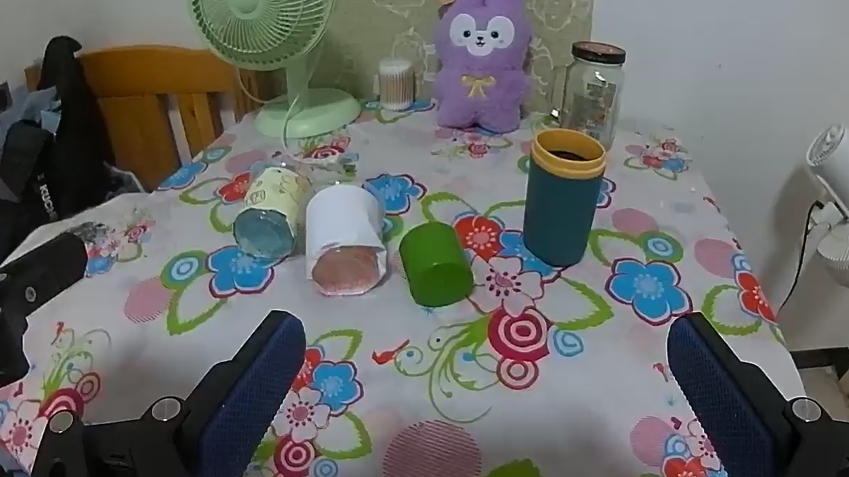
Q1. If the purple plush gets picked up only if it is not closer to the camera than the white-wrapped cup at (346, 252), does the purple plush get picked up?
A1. yes

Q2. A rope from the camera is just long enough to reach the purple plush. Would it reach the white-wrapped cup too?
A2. yes

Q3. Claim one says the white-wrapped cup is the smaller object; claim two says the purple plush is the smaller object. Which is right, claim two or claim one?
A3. claim one

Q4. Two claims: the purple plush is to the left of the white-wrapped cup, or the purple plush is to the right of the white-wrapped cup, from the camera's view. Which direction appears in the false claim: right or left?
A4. left

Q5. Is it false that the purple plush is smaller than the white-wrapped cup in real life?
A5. yes

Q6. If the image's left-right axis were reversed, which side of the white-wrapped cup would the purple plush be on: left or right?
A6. left

